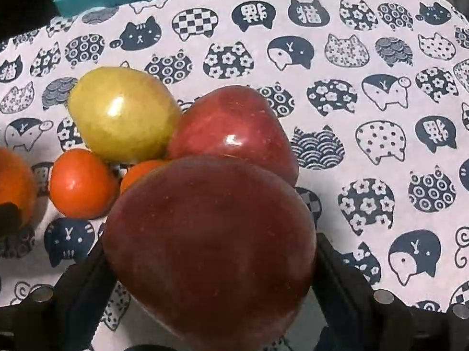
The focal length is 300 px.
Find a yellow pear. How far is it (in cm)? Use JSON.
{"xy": [125, 115], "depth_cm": 16.3}
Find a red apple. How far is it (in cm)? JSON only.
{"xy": [211, 243], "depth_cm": 7.8}
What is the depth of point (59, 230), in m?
0.185
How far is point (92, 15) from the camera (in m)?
0.257
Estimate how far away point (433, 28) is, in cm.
21.8
